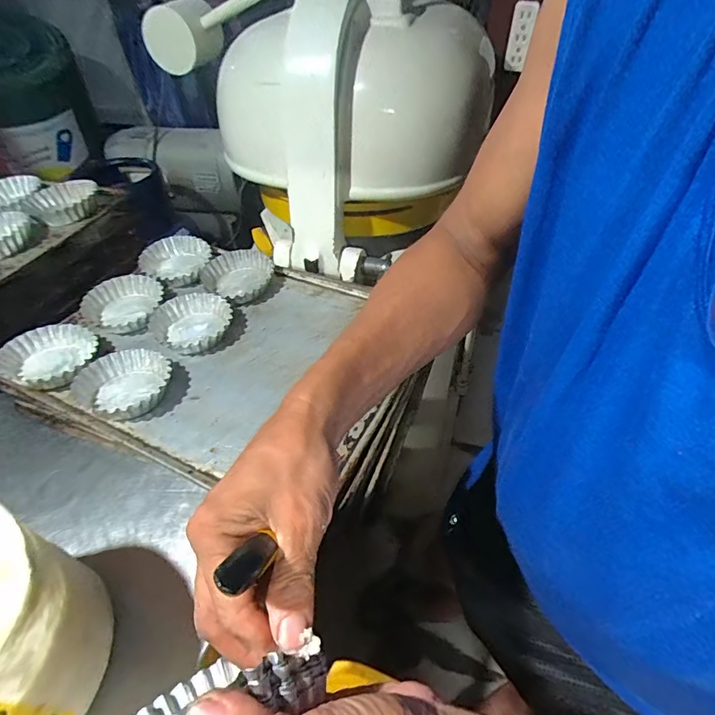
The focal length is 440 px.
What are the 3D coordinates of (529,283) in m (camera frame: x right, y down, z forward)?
(0.120, -0.052, 0.310)

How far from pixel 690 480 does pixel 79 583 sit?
0.435 meters

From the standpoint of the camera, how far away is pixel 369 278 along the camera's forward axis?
71.8cm

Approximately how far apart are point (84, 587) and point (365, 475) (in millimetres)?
253

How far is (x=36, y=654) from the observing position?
0.283 m

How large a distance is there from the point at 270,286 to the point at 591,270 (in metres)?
0.479

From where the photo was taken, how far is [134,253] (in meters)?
0.752

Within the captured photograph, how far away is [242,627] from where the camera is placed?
0.702 ft

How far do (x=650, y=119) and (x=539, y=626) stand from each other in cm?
41.5

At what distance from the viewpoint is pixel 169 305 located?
598mm

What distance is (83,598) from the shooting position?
35.4 cm

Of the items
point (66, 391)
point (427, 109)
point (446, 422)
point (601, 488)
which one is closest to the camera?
point (601, 488)

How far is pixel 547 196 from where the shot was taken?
0.877ft

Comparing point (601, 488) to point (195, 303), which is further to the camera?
point (195, 303)

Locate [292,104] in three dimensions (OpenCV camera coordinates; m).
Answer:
(-0.113, -0.440, 0.771)

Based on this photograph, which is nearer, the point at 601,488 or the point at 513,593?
the point at 601,488

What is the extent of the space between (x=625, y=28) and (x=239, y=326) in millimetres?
499

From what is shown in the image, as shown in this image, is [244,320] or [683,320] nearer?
[683,320]

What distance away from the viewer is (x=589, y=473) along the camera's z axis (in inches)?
10.55

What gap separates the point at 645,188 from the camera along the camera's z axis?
7.95 inches

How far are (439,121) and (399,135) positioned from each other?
5.72 inches

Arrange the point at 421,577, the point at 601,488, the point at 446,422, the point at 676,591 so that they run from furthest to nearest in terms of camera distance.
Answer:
the point at 446,422 → the point at 421,577 → the point at 601,488 → the point at 676,591

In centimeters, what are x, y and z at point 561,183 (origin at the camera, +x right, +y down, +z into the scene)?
(11.7, -10.0, 25.3)
